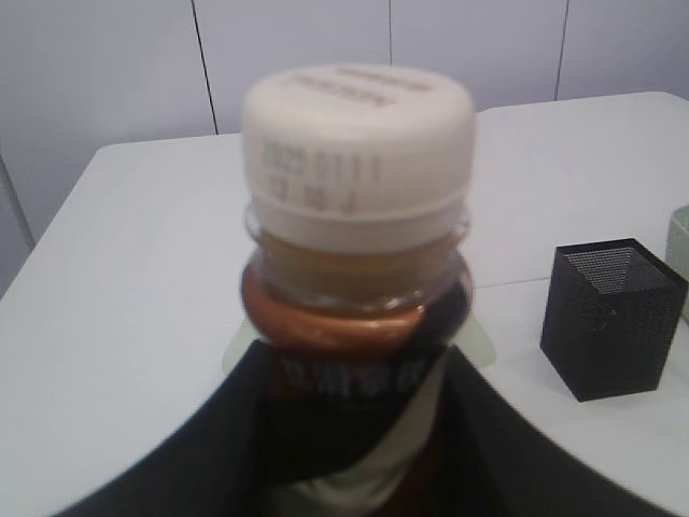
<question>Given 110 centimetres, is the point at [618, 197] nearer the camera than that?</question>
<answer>Yep.</answer>
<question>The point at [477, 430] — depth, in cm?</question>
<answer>8.2 centimetres.</answer>
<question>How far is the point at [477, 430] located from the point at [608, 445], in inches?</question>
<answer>15.4 inches.</answer>
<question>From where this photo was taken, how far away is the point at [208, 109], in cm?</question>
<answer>109.4 centimetres.</answer>
